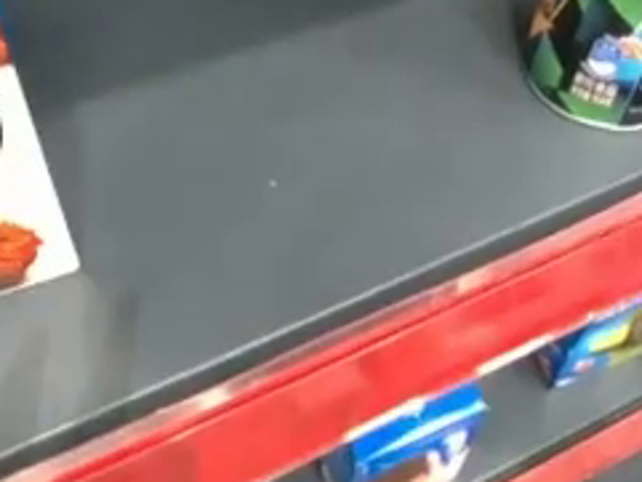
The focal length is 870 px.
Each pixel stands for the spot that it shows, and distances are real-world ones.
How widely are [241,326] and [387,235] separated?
0.205 ft

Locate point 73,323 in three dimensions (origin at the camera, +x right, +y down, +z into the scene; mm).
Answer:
(-82, 27, 287)

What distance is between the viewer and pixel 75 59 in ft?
1.156

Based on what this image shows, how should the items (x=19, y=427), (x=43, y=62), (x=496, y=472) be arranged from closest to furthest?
(x=19, y=427) < (x=43, y=62) < (x=496, y=472)

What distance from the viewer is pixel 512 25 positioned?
14.74 inches

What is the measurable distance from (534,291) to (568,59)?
8.8 cm

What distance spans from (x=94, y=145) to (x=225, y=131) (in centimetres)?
5.1

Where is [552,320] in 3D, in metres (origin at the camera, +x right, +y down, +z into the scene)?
(0.086, 0.029, 0.332)

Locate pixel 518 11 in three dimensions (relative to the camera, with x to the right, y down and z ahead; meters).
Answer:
(0.087, -0.101, 0.379)

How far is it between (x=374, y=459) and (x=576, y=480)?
0.818ft

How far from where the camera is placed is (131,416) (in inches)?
10.69

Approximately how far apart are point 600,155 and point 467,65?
66 millimetres

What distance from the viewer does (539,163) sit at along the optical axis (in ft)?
1.095

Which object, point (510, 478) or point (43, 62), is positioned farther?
point (510, 478)

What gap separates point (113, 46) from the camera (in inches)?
14.05

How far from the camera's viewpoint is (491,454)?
700 millimetres

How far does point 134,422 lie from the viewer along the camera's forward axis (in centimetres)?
27.1

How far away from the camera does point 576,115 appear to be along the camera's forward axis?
343 millimetres

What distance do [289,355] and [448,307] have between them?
59 millimetres

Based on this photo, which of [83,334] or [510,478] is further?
[510,478]

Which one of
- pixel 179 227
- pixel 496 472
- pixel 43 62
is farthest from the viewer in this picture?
pixel 496 472

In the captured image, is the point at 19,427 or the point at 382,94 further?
the point at 382,94

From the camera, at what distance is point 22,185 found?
9.92 inches
